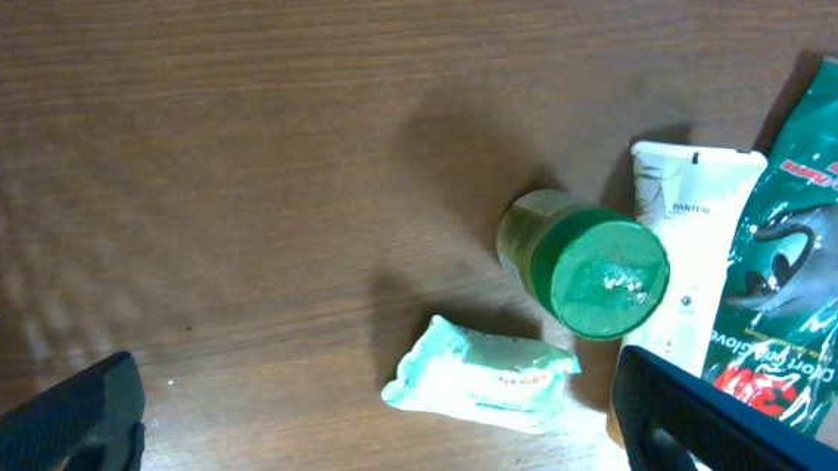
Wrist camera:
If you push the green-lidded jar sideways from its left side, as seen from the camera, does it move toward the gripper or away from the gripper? away from the gripper
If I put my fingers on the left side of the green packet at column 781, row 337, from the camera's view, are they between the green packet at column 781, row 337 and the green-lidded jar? yes
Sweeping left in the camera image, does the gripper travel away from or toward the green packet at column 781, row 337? away from
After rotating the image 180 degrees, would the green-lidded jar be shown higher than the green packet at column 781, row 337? no
